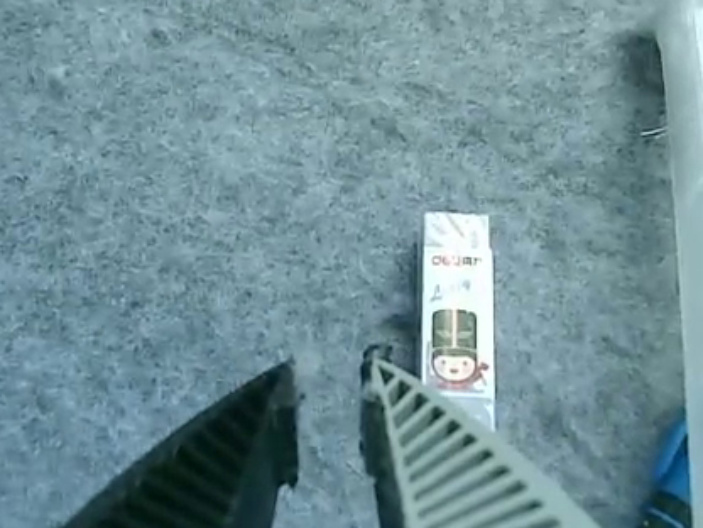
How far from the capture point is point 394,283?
0.612 feet

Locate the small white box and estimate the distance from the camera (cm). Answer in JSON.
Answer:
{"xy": [457, 319], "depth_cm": 16.9}

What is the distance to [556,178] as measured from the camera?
0.196 metres

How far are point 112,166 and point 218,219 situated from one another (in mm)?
33

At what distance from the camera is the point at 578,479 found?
0.170m

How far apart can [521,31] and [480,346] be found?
0.095 metres

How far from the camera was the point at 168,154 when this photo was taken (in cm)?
19.9

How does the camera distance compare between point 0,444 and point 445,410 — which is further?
point 0,444

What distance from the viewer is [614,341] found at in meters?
0.181

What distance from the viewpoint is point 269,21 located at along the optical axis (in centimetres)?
21.4

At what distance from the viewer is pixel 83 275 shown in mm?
188

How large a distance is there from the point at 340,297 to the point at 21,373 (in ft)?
0.256

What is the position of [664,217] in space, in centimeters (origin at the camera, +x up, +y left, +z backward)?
(1.2, -7.8, -19.2)

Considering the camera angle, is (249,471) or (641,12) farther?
(641,12)

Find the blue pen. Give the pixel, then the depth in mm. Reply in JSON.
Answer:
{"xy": [663, 500], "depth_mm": 164}

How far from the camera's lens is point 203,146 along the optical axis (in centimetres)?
20.0

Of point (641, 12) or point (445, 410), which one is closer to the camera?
point (445, 410)

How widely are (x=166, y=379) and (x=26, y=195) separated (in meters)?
0.063

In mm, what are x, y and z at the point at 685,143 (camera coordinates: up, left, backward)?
(31, -85, -199)
